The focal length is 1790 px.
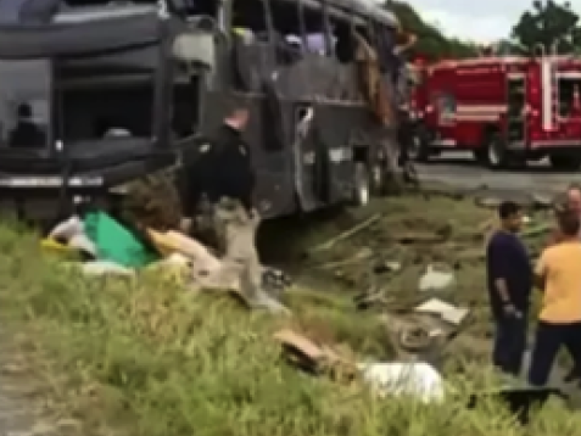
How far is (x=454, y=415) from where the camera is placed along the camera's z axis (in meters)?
7.19

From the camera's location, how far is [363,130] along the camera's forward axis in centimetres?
2731

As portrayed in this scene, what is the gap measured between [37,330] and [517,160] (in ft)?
109

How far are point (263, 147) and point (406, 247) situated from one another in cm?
367

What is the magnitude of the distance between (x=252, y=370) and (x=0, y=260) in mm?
6713

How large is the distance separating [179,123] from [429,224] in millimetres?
6870

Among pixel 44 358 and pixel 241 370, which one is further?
pixel 44 358

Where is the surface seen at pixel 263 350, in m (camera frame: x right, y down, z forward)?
(-0.13, 0.66, 9.01)

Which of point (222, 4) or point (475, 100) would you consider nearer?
point (222, 4)

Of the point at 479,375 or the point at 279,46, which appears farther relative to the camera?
the point at 279,46

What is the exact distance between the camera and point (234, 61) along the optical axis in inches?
761

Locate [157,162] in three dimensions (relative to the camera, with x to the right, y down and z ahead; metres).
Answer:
(-1.39, -0.58, 18.72)

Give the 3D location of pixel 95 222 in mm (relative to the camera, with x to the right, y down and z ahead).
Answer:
(-1687, 37, 15537)

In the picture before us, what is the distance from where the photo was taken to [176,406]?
7.75 meters

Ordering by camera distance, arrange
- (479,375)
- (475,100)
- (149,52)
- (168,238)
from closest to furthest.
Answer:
(479,375)
(168,238)
(149,52)
(475,100)

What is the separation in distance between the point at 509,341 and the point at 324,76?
11.2 m

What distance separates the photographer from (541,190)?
1320 inches

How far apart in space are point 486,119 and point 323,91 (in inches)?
805

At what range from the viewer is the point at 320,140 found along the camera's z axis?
2367 cm

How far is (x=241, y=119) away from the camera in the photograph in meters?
16.8

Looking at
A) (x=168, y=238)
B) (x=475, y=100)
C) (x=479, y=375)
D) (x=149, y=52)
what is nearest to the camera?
(x=479, y=375)

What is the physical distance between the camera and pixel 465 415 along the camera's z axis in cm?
726

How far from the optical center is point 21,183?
19267 mm
